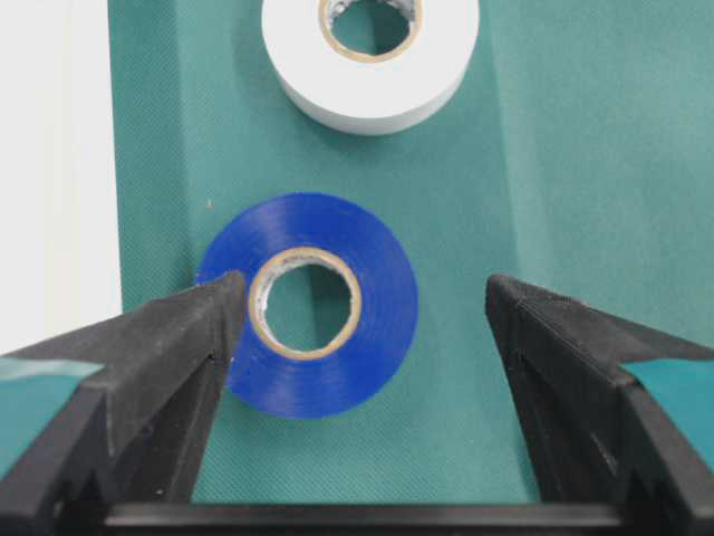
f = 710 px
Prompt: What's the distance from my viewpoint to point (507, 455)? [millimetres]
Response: 242 mm

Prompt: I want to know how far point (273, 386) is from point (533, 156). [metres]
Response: 0.124 m

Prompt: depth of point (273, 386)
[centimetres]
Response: 23.0 cm

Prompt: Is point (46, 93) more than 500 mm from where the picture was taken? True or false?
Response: false

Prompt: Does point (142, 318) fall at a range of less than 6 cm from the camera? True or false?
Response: false

